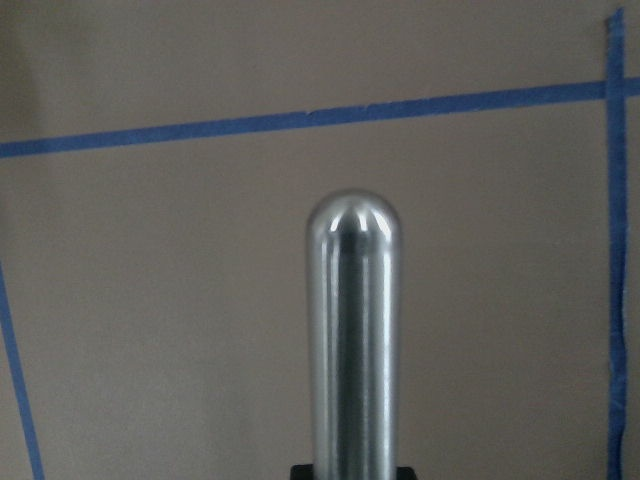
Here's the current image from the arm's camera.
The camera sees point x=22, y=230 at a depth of 32.2 cm.
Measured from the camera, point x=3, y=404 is 35.1 cm away.
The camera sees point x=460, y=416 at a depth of 29.1 cm.
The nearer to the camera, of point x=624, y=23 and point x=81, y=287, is point x=624, y=23.
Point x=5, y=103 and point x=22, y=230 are 8.6 cm apart.
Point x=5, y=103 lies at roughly 30.9 cm from the camera.
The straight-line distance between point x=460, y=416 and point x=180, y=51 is 28.5 cm.
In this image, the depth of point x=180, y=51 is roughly 28.4 cm.
